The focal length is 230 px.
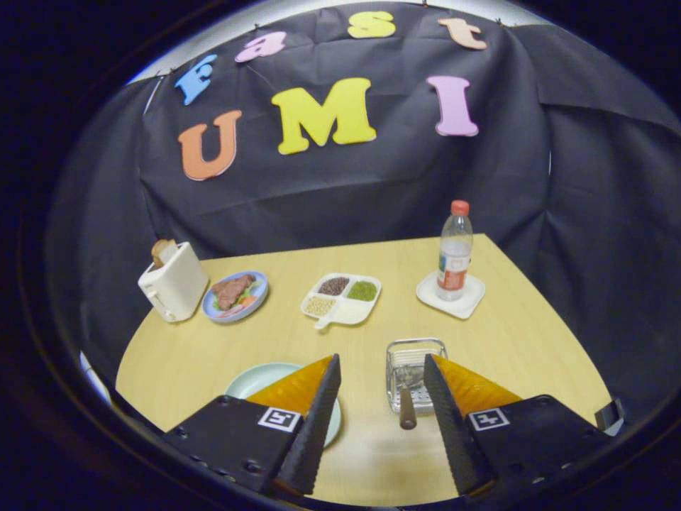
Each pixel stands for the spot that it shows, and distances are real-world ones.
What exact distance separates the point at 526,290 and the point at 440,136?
0.640 m

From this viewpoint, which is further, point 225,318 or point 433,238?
point 433,238

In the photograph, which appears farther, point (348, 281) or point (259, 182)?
point (259, 182)

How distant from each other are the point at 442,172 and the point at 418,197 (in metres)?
0.141

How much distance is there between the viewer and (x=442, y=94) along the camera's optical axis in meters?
0.546

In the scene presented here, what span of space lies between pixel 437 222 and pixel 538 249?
0.491 m

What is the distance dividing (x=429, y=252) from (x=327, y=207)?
16.27 inches

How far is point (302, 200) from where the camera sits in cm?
82.1

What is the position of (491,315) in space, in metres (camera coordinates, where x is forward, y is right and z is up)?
(0.361, 0.289, -0.137)

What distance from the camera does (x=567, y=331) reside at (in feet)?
0.804

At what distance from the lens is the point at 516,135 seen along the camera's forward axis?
0.534 metres

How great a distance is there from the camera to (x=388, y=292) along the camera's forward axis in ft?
1.636

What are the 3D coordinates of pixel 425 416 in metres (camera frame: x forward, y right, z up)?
(0.214, 0.097, -0.249)

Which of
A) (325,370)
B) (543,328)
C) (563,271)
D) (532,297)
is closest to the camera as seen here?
(325,370)

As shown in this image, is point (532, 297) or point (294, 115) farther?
point (294, 115)

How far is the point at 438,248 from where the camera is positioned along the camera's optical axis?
0.635 meters

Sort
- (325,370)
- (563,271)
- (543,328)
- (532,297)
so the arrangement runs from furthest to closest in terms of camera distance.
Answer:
(563,271) > (532,297) > (543,328) > (325,370)

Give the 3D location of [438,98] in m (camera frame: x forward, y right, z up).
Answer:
(0.559, 0.298, 0.648)

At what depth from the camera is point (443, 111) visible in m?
0.585

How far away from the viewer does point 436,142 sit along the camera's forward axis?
0.656 metres

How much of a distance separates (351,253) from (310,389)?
610 mm

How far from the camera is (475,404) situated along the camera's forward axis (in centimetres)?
6.5

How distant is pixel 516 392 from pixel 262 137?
105.4 centimetres
